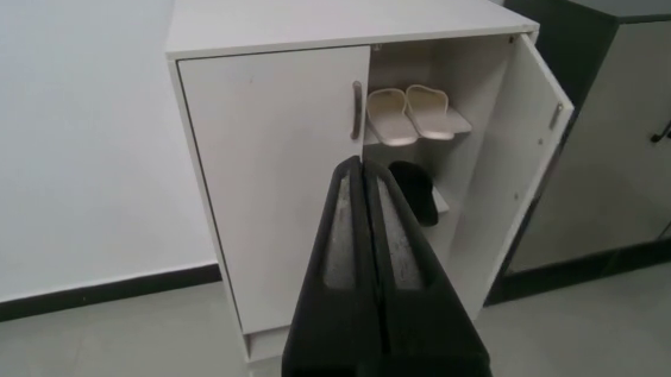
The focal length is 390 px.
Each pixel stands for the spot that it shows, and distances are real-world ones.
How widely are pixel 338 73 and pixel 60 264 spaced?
85.9 cm

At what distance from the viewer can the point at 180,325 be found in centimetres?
99.7

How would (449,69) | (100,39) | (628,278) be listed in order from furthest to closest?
(628,278), (449,69), (100,39)

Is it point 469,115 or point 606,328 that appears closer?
point 469,115

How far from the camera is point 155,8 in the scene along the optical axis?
64.0cm

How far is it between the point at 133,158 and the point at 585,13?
86.5cm

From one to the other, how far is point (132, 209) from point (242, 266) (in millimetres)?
369

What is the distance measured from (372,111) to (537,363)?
0.770 m

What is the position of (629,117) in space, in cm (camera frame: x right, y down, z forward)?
(55.5, -13.5, 73.8)

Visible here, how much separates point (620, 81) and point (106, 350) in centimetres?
122.8

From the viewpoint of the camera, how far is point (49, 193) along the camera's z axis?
2.615 feet

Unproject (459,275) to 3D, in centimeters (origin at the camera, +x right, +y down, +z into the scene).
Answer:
(27.4, 19.2, 86.9)

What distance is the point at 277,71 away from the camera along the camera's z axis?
0.473 metres

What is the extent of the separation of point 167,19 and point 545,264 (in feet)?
3.377

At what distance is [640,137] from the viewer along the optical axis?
2.595 feet

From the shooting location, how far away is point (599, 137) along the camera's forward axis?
74.6cm

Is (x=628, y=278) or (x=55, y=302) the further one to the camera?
(x=628, y=278)

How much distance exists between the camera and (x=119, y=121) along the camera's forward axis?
0.743 metres

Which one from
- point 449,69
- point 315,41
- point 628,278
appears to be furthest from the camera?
point 628,278

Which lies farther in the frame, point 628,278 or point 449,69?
point 628,278

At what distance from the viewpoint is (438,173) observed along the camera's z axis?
87.8 centimetres

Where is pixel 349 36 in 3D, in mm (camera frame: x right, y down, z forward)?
(16, -182, 466)

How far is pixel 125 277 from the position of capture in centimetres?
100.3
